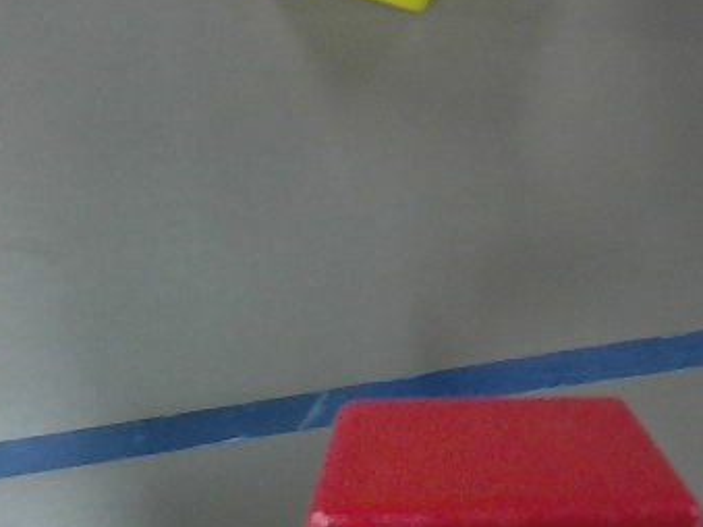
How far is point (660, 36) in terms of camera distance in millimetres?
253

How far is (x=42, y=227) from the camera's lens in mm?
263

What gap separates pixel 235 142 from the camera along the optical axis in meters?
0.259

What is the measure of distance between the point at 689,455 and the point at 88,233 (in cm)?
17.4

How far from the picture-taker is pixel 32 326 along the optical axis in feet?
0.871

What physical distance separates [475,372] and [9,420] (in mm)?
127

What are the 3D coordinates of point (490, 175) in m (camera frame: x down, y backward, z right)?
(-0.023, -0.257, 0.037)

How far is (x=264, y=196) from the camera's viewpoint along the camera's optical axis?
260 mm

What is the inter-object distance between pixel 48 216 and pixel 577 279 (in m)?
0.142

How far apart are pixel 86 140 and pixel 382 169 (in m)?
0.078

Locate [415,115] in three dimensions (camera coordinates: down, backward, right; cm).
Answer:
(-3.9, -25.6, 1.7)

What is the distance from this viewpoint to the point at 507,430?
5.99 inches

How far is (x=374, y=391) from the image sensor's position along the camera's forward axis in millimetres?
265

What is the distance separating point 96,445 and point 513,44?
0.507ft

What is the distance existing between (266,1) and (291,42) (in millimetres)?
12

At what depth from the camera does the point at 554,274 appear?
260 mm

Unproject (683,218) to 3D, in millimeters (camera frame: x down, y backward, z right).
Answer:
(-12, -257, 90)

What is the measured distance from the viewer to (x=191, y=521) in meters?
0.268
